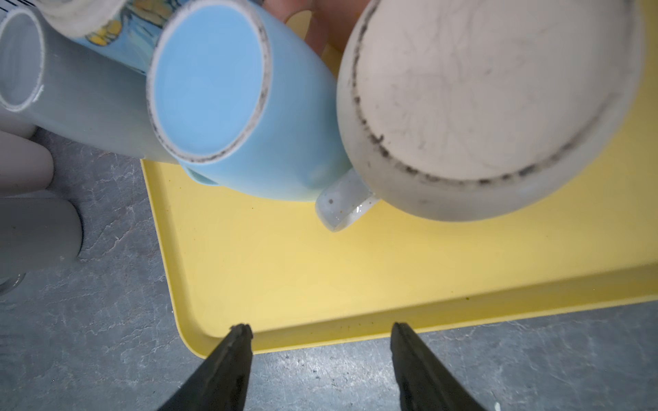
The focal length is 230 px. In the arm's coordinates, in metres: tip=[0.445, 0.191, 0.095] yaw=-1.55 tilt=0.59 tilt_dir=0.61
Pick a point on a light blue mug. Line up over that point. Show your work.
Light blue mug: pixel (241, 90)
Where the gripper would land: (356, 278)
Gap right in the image ≈ -0.017 m
Gap up in the image ≈ 0.085 m
Image right, in the arm's axes = (cos(yaw), sin(yaw)) = (cos(-1.55), sin(-1.55)) = (0.021, -1.000)
Image up, in the arm's axes = (-sin(yaw), cos(yaw)) = (1.000, 0.021)
Move = gap right · image right + gap up · image up = -0.017 · (0.021, -1.000) + 0.085 · (1.000, 0.021) = (0.085, 0.019) m
New position = tip + move = (0.445, 0.191) + (0.085, 0.019) = (0.530, 0.210) m
Distance to move = √(0.085² + 0.019²) = 0.087 m
Already lined up (within 0.02 m)? 0.087 ≥ 0.02, so no
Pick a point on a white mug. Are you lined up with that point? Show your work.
White mug: pixel (485, 95)
Where the gripper would land: (356, 278)
Gap right in the image ≈ 0.055 m
Gap up in the image ≈ 0.078 m
Image right, in the arm's axes = (cos(yaw), sin(yaw)) = (cos(-1.55), sin(-1.55)) = (0.021, -1.000)
Image up, in the arm's axes = (-sin(yaw), cos(yaw)) = (1.000, 0.021)
Move = gap right · image right + gap up · image up = 0.055 · (0.021, -1.000) + 0.078 · (1.000, 0.021) = (0.079, -0.053) m
New position = tip + move = (0.445, 0.191) + (0.079, -0.053) = (0.524, 0.138) m
Distance to move = √(0.079² + (-0.053)²) = 0.095 m
Lined up (within 0.02 m)? 0.095 ≥ 0.02, so no
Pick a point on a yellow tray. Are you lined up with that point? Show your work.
Yellow tray: pixel (259, 267)
Where the gripper would land: (356, 278)
Gap right in the image ≈ -0.084 m
Gap up in the image ≈ 0.001 m
Image right, in the arm's axes = (cos(yaw), sin(yaw)) = (cos(-1.55), sin(-1.55)) = (0.021, -1.000)
Image up, in the arm's axes = (-sin(yaw), cos(yaw)) = (1.000, 0.021)
Move = gap right · image right + gap up · image up = -0.084 · (0.021, -1.000) + 0.001 · (1.000, 0.021) = (-0.001, 0.084) m
New position = tip + move = (0.445, 0.191) + (-0.001, 0.084) = (0.444, 0.275) m
Distance to move = √((-0.001)² + 0.084²) = 0.084 m
Lined up (within 0.02 m)? 0.084 ≥ 0.02, so no
